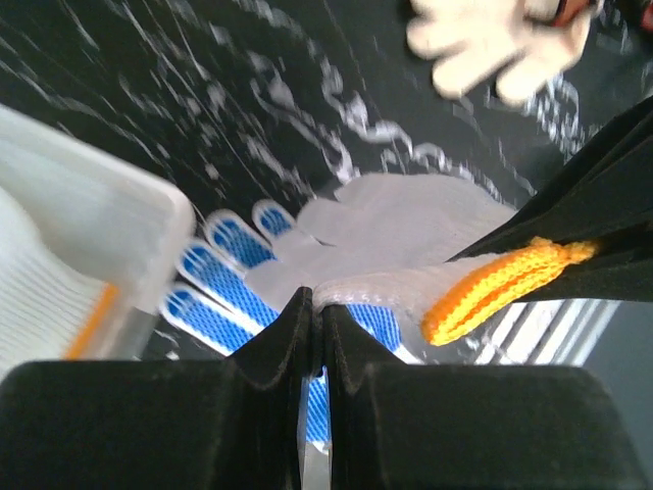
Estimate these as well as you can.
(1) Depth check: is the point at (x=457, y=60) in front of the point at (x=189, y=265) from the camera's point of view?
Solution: no
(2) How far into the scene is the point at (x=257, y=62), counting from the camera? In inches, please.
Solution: Roughly 11.8 in from the viewpoint.
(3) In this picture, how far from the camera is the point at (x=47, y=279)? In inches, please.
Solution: Somewhere near 9.6 in.
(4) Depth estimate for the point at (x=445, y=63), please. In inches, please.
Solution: The camera is 12.9 in from the point at (x=445, y=63).
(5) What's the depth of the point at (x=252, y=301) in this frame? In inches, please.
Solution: Approximately 11.5 in.
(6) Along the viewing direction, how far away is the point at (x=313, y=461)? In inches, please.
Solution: About 12.0 in.
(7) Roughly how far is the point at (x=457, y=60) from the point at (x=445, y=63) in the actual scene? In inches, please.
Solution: That's roughly 0.5 in.
